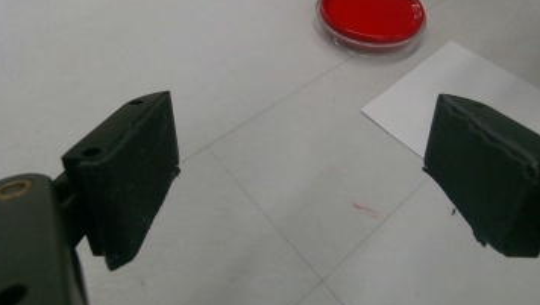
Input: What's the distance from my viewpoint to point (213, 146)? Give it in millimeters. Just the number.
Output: 185
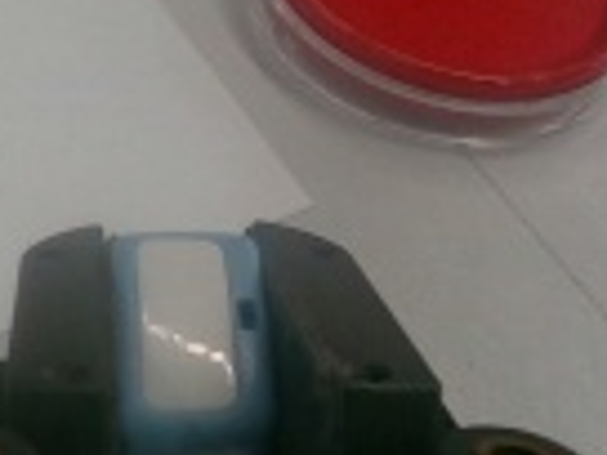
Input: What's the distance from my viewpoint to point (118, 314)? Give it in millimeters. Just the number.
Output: 90
